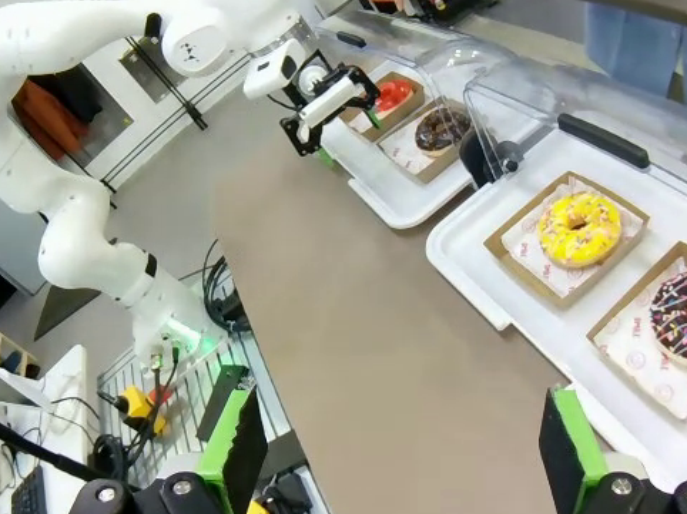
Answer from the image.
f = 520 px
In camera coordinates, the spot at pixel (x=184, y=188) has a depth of 3234 mm.
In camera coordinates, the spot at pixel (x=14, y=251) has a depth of 3871 mm.
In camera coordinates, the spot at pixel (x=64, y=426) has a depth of 1006 mm.
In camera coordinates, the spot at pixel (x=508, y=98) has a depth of 462 mm.
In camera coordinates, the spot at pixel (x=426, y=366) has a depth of 555 mm.
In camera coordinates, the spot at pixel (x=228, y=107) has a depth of 3738 mm.
